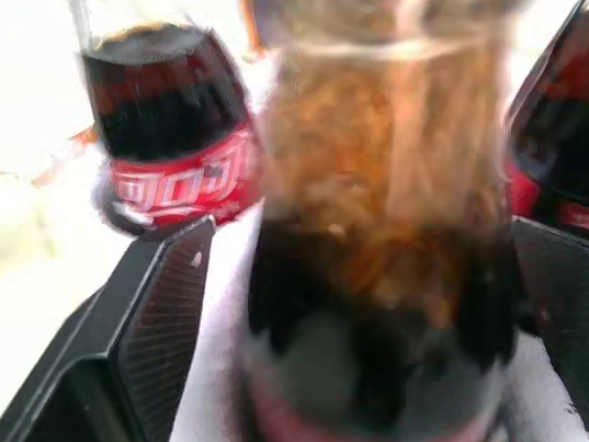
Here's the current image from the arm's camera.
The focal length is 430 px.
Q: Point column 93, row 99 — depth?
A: ~13.1 centimeters
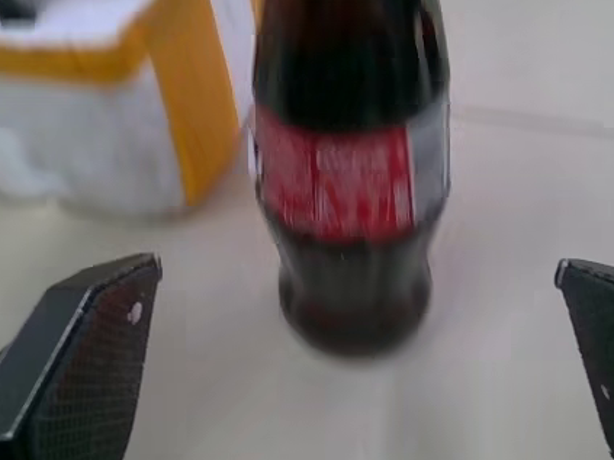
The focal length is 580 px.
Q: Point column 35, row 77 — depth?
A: ~19.2 centimeters
